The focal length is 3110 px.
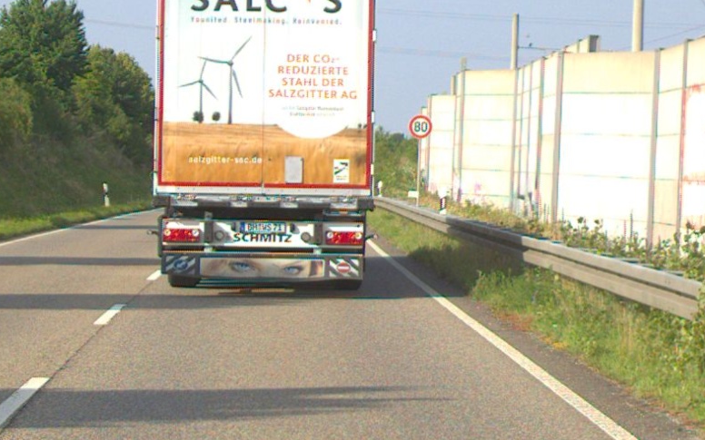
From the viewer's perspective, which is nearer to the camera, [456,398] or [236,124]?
[456,398]

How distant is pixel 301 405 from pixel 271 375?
2960 millimetres

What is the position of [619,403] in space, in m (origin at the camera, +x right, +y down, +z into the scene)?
(1.74, 1.19, 20.42)

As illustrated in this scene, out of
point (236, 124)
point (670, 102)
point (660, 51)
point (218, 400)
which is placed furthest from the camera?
point (660, 51)

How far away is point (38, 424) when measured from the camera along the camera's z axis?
58.4 feet

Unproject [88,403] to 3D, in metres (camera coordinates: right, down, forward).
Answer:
(-1.66, 1.14, 19.51)

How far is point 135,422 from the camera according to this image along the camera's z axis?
18.2 m

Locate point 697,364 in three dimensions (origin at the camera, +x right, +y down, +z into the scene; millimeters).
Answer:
(2456, 1024, 22243)

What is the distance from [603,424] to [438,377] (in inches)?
160

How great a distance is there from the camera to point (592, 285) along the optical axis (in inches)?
1330

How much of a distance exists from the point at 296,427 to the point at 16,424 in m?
1.62

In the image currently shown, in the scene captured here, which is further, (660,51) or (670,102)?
(660,51)

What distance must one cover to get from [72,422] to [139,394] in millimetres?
2416

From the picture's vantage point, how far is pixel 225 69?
35.0m

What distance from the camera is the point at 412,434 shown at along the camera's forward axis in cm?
1784

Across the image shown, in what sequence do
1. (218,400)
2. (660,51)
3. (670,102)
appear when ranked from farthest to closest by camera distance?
1. (660,51)
2. (670,102)
3. (218,400)

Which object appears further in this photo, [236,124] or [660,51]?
[660,51]

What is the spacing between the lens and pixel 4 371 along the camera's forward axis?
22.3 metres

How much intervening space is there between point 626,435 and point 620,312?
1008 cm

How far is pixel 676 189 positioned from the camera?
241 feet

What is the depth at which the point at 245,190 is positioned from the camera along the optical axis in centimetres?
3491

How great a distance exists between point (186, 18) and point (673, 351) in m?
12.1

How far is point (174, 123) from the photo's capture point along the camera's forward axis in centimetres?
3457
